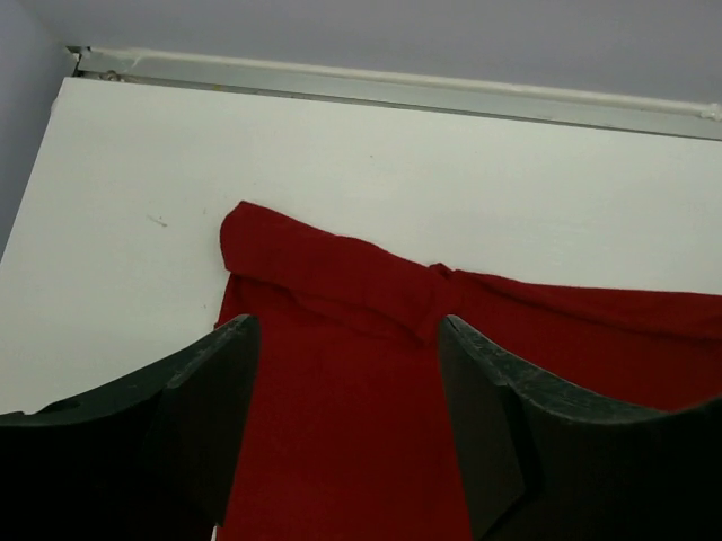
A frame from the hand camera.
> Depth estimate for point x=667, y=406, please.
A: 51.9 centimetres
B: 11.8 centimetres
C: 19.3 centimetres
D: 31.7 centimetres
D
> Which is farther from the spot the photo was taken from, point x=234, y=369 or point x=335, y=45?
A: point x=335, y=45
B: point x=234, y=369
A
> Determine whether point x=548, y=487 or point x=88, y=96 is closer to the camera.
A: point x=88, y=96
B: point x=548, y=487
B
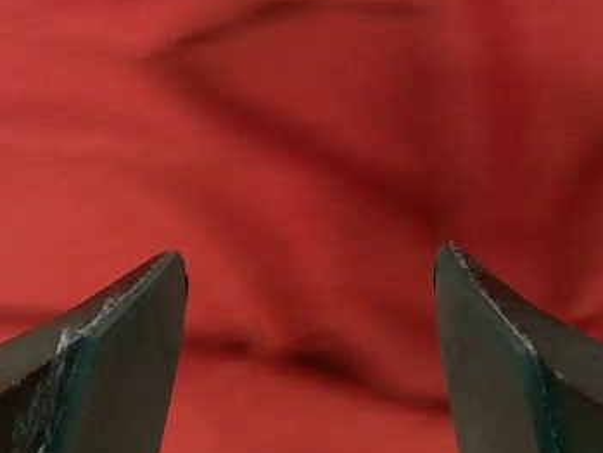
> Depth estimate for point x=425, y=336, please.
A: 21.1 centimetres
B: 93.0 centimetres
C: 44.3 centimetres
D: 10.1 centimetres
A
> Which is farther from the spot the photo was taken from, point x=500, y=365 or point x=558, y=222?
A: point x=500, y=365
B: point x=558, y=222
B
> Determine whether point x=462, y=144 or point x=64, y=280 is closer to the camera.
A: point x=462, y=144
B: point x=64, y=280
A
